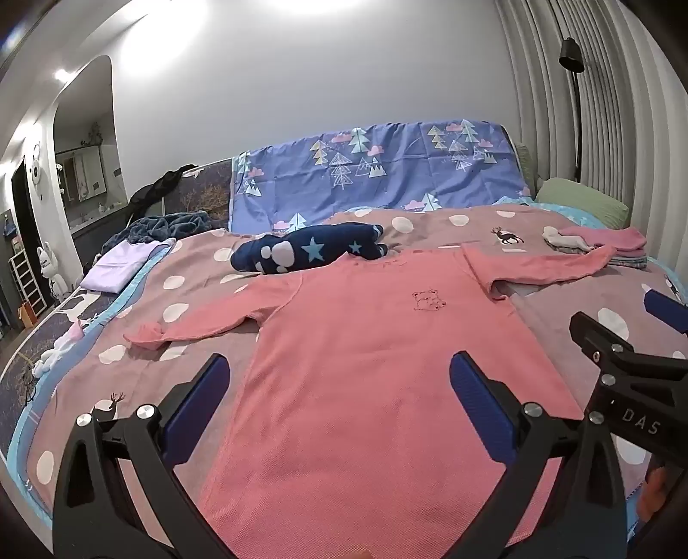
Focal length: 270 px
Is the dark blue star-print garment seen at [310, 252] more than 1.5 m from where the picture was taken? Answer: no
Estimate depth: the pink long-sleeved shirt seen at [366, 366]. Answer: The photo places the pink long-sleeved shirt seen at [366, 366] at a depth of 0.301 m.
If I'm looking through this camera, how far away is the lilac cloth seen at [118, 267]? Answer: Looking through the camera, the lilac cloth seen at [118, 267] is about 0.672 m away.
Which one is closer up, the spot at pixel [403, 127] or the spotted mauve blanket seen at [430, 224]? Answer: Of the spotted mauve blanket seen at [430, 224] and the spot at pixel [403, 127], the one nearer the lens is the spotted mauve blanket seen at [430, 224].
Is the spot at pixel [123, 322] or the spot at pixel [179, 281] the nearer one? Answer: Of the spot at pixel [123, 322] and the spot at pixel [179, 281], nearest the camera position is the spot at pixel [123, 322].
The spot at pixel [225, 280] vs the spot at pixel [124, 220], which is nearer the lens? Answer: Between the spot at pixel [225, 280] and the spot at pixel [124, 220], the lens is nearest to the spot at pixel [225, 280].
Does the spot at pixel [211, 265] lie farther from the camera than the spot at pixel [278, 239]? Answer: yes
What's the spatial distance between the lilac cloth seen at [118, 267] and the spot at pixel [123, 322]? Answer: distance from the lilac cloth seen at [118, 267] to the spot at pixel [123, 322] is roughly 0.338 m
